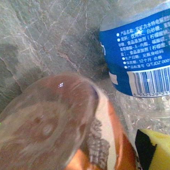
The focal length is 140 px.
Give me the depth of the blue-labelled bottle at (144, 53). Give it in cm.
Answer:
8 centimeters
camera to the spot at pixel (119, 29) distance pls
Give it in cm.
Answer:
8 centimeters
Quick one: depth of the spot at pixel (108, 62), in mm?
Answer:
98 millimeters
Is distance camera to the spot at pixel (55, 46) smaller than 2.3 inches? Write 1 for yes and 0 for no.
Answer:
0
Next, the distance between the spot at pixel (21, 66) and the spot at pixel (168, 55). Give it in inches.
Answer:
3 inches
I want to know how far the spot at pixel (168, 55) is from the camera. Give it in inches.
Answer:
3 inches
